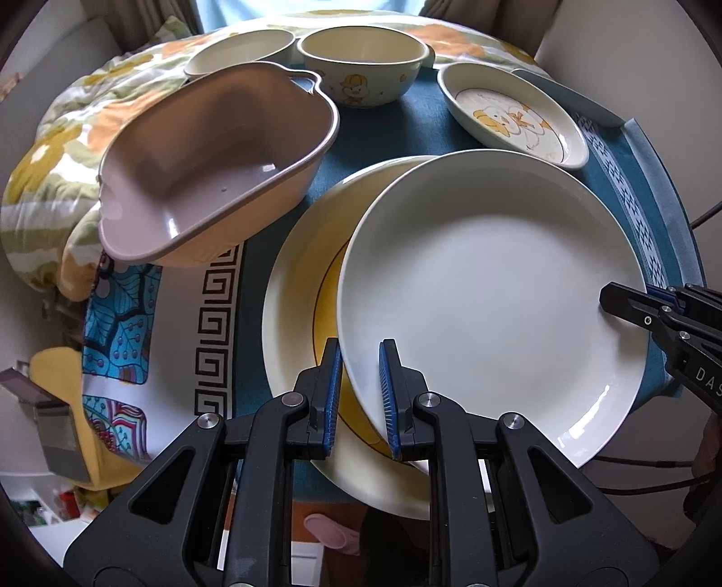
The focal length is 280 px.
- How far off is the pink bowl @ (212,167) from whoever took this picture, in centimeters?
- Roughly 19.0 cm
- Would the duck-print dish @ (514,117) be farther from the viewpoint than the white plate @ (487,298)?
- Yes
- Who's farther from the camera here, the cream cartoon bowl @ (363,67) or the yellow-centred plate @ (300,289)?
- The cream cartoon bowl
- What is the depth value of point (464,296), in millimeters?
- Roughly 145 mm
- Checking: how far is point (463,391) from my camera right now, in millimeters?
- Roughly 120 mm
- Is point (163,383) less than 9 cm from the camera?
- No
